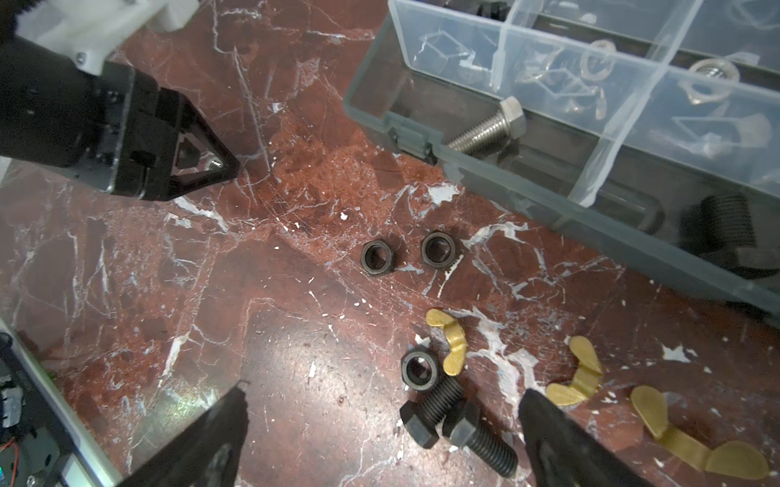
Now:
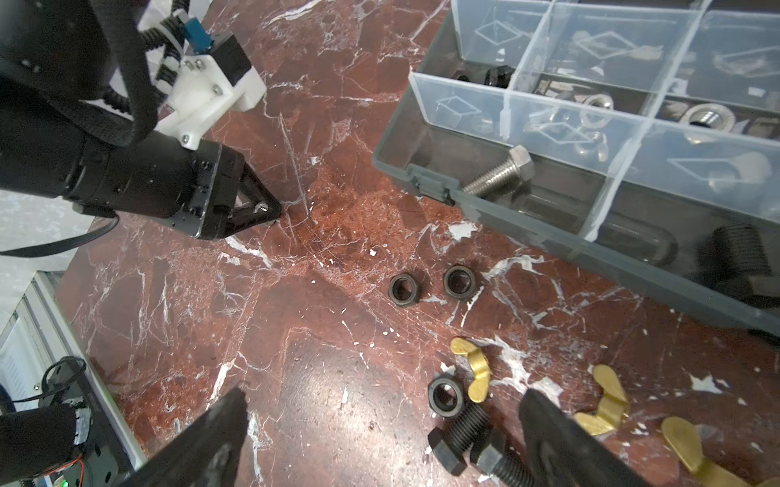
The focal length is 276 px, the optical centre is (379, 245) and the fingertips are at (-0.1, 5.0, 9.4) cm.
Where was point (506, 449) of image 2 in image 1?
[479, 421]
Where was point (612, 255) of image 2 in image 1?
[605, 222]
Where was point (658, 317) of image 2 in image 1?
[637, 288]
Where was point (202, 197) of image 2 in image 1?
[113, 139]
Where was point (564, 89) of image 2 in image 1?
[561, 36]
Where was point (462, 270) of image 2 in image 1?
[442, 236]
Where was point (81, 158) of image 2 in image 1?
out of view
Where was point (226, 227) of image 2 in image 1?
[170, 186]
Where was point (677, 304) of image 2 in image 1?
[661, 274]
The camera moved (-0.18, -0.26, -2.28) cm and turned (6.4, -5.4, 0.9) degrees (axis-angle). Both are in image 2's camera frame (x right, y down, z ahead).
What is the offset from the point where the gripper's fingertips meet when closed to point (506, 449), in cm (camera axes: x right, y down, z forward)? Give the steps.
In image 1: (479, 421)
Lens distortion: small
Without the rotation = (479, 421) rotated by (-6.4, 5.4, -0.9) degrees = (523, 475)
Shift in y = 475 - 449 = 26 px
Pixels from centre = 475 - 245 = 230 px
Depth = (focal length * move down - pixels from centre * move ahead) / shift = (276 * (-0.26) - 230 * (-2.28)) / 26 = (-71.76 - (-524.4)) / 26 = 452.64 / 26 = 17.4 cm
Right of the camera ~ 8.0 cm
Down from the camera ~ 12.1 cm
From the fingertips = (right, down, depth) - fingertips = (8.0, 12.1, 17.4) - (-0.1, 5.0, 9.4) = (8.1, 7.1, 8.0) cm
Is that point where the fingertips would close? no
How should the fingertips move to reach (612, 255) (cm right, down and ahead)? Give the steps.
In image 1: (605, 222)
Lens distortion: small
Without the rotation = (605, 222) rotated by (-6.4, 5.4, -0.9) degrees = (651, 248)
Shift in x = 651 - 612 = 39 px
Pixels from centre = 651 - 379 = 272 px
Depth = (focal length * move right - pixels from centre * move ahead) / shift = (276 * (-0.18) - 272 * (-2.28)) / 39 = (-49.68 - (-620.16)) / 39 = 570.48 / 39 = 14.6 cm
Right of the camera = (x - centre x) * depth / focal length = (612 - 379) * 14.6 / 276 = 12.3 cm
Down from the camera = (y - centre y) * depth / focal length = (255 - 245) * 14.6 / 276 = 0.5 cm
From the fingertips = (right, down, depth) - fingertips = (12.3, 0.5, 14.6) - (-0.1, 5.0, 9.4) = (12.4, -4.5, 5.2) cm
Is that point where the fingertips would close? no
